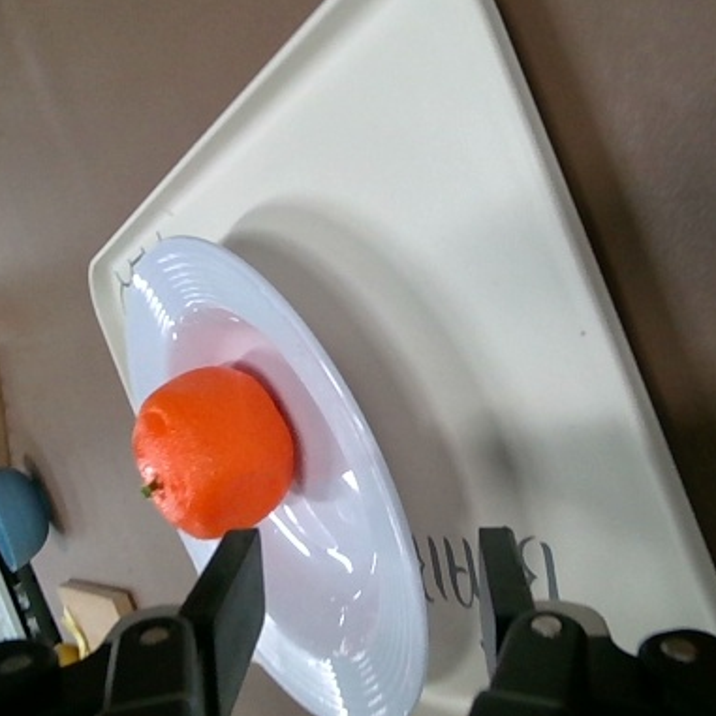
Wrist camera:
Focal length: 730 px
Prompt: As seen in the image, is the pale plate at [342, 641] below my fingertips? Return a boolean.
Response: True.

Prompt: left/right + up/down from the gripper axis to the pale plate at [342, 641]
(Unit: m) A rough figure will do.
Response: Move 0.02 meters left and 0.08 meters down.

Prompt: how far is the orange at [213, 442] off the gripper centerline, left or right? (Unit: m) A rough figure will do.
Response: Estimate: 0.06 meters left.

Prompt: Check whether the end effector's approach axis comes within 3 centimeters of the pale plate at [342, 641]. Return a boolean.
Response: false

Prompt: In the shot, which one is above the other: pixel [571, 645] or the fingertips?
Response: The fingertips appear above pixel [571, 645] in the shot.

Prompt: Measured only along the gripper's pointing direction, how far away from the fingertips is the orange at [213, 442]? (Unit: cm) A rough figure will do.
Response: 11 centimeters.

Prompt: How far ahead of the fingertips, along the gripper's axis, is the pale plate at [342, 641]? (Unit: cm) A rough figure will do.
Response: 10 centimeters from the fingertips.

